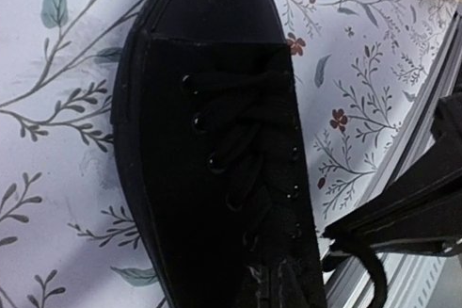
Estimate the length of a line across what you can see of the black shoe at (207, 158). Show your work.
Physical span ≈ 8.1 cm
Edge pixels: (118, 171), (302, 145)
Apparent span = √((302 − 118)² + (171 − 145)²) = 186 px
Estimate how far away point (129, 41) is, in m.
0.13
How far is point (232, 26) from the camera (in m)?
0.14
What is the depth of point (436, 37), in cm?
38.6
